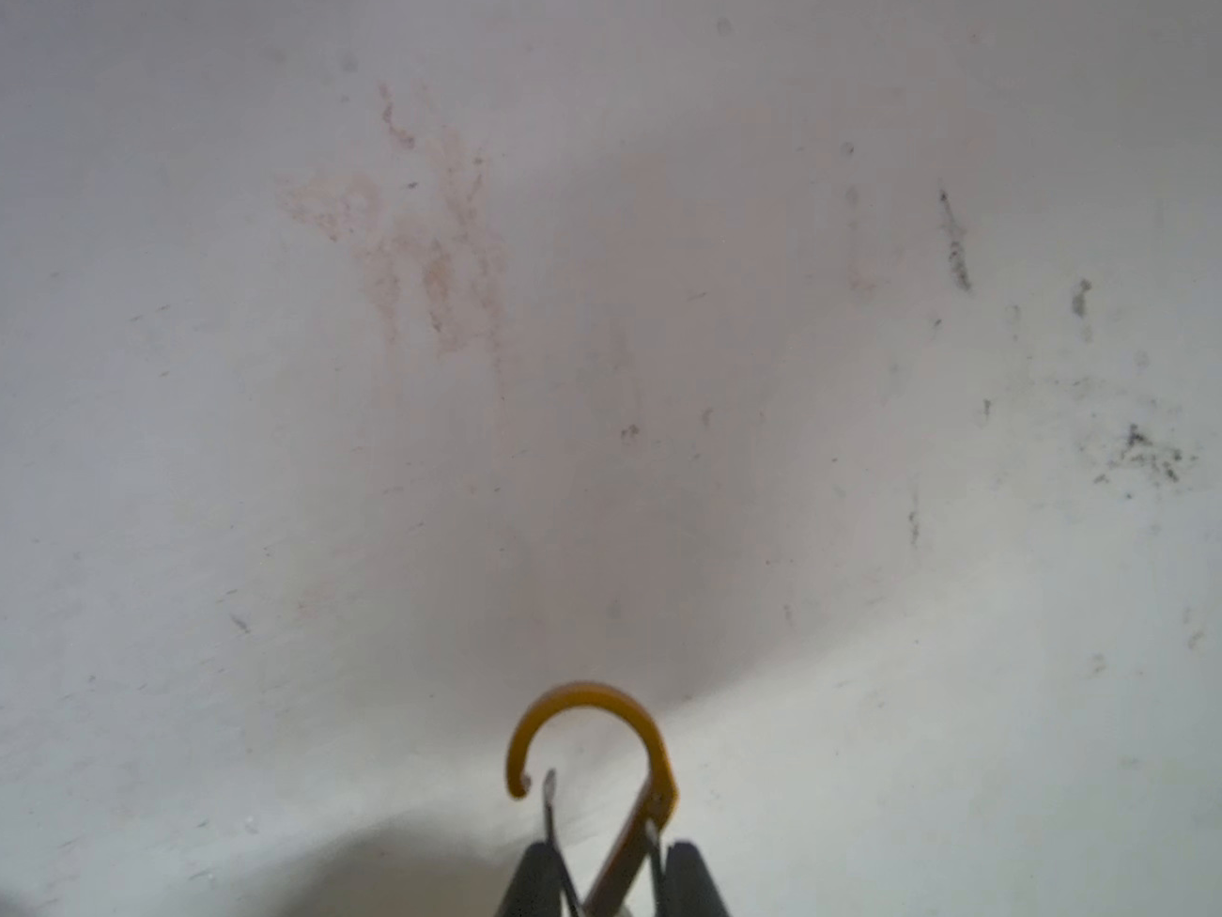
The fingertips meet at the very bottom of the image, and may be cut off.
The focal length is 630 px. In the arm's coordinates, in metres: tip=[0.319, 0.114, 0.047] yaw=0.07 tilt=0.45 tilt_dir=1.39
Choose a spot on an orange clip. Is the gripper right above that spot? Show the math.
Orange clip: at (588, 699)
Going straight down, the gripper lands at: (590, 772)
Gap right in the image: about -0.001 m
Gap up in the image: about 0.015 m
Image right, in the arm's axes = (cos(yaw), sin(yaw)) = (cos(0.07), sin(0.07)) = (0.998, 0.070)
Image up, in the arm's axes = (-sin(yaw), cos(yaw)) = (-0.070, 0.998)
Move = gap right * image right + gap up * image up = -0.001 * (0.998, 0.070) + 0.015 * (-0.070, 0.998) = (-0.002, 0.015) m
Goal = tip + move = (0.319, 0.114) + (-0.002, 0.015) = (0.317, 0.129) m
Length of the move = sqrt((-0.002)^2 + 0.015^2) = 0.015 m
Lined up (within 0.02 m)? 0.015 < 0.02, so yes
